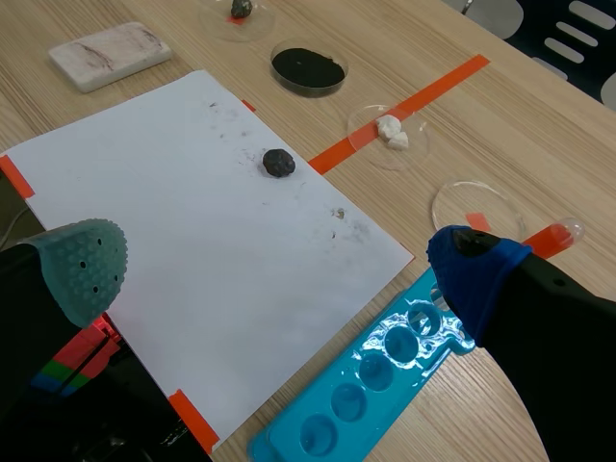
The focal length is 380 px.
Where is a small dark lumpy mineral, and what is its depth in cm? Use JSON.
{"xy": [279, 163], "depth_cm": 33.7}
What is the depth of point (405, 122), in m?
0.412
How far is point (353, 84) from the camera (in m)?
0.432
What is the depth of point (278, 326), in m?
0.281
